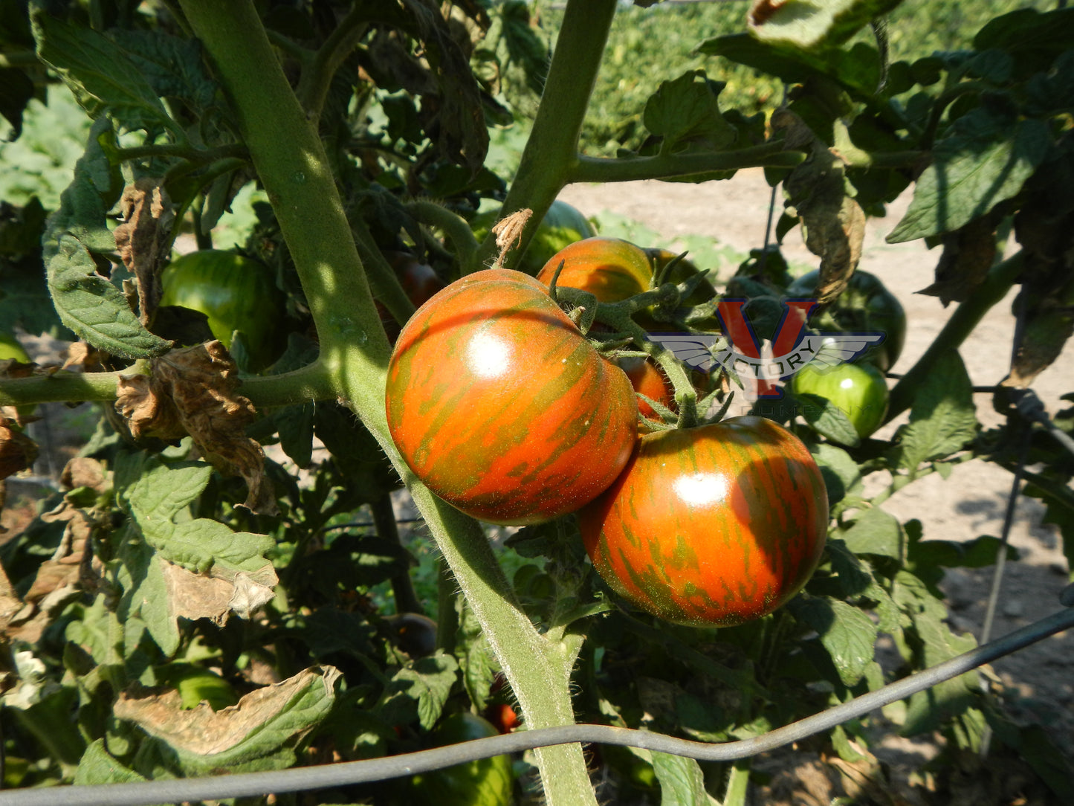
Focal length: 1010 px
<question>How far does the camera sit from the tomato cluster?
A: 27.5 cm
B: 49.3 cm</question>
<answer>A</answer>
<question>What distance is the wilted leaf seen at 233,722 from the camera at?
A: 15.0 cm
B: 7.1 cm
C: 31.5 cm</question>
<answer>C</answer>
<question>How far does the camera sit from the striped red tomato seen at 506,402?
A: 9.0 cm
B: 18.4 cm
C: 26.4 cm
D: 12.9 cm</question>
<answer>C</answer>
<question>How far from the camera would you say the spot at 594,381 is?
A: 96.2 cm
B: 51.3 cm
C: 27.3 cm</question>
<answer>C</answer>
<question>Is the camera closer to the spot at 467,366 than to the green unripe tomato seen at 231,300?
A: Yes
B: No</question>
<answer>A</answer>
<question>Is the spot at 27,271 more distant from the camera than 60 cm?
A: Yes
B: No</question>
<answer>B</answer>
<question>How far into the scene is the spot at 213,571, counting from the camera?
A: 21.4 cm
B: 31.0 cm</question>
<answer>B</answer>
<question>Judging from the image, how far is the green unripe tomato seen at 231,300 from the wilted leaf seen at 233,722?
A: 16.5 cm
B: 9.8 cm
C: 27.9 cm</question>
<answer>A</answer>
